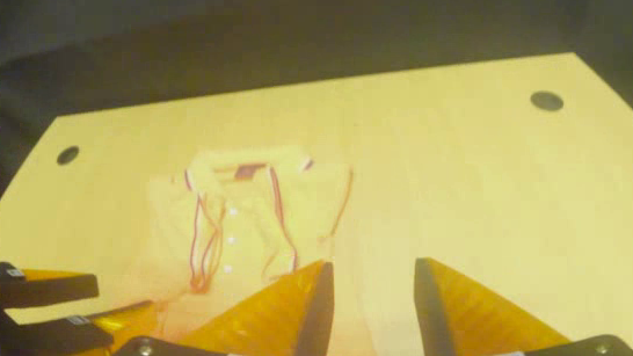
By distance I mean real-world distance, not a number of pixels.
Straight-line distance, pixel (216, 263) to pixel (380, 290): 17 centimetres.
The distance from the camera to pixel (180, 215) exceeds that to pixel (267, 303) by 32 centimetres.
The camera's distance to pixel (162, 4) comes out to 52 centimetres.
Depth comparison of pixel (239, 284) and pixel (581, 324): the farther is pixel (239, 284).
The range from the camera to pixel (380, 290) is 34 centimetres.
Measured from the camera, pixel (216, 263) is 38 centimetres away.
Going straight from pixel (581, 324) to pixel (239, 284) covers 33 centimetres.
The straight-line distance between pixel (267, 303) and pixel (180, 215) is 35 centimetres.
